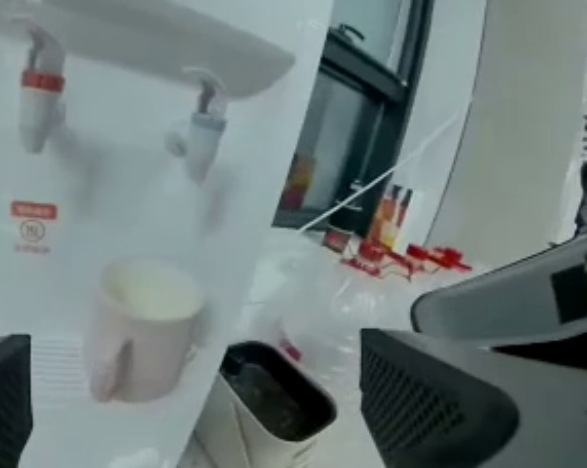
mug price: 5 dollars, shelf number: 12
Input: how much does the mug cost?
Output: 5 dollars
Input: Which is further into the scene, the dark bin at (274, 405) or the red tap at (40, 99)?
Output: The dark bin.
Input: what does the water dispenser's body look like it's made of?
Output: white plastic
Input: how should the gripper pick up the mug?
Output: grip it gently by the handle or sides and keep it upright so nothing spills.
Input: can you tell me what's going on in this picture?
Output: a gripper is facing a white water dispenser with a pale mug under its taps, with an open bin, some red items and a window off to the side.
